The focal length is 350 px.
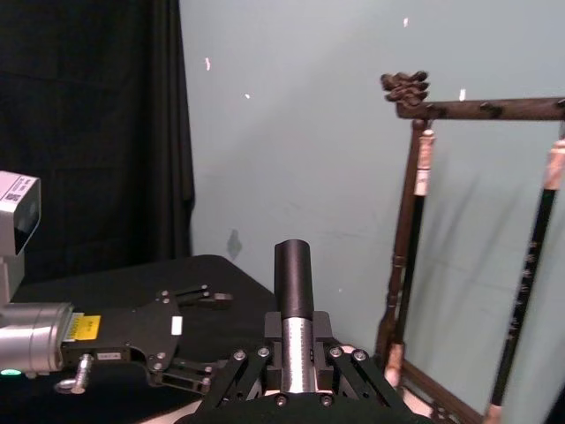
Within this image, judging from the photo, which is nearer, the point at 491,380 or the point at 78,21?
the point at 491,380

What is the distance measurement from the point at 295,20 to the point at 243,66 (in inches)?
6.18

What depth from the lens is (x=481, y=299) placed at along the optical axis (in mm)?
375

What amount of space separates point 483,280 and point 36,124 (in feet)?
2.701

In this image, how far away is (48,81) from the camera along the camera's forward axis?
2.274 feet

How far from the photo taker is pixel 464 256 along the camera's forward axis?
38.7 cm

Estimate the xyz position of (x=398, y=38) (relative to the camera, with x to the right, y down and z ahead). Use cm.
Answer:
(14.1, -21.4, 42.0)

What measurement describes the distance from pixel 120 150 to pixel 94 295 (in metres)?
0.366

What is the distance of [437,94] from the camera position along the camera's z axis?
39.2 cm

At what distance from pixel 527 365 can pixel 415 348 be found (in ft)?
0.423

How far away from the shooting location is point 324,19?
1.659ft

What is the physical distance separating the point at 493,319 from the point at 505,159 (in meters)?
0.169

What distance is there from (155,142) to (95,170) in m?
0.149

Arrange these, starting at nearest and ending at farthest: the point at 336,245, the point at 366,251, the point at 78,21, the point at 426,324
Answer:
the point at 426,324
the point at 366,251
the point at 336,245
the point at 78,21

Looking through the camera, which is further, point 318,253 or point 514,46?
point 318,253

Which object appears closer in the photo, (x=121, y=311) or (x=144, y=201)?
(x=121, y=311)

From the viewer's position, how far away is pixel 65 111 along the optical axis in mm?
722

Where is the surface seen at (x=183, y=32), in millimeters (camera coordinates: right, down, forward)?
(-247, -446, 848)

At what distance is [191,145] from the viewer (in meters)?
0.875

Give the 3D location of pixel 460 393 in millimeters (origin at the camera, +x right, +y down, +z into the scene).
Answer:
(206, 210, 399)

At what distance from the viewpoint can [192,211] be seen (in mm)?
914

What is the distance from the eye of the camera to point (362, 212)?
0.493 meters

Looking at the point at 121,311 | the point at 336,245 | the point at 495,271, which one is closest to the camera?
the point at 121,311
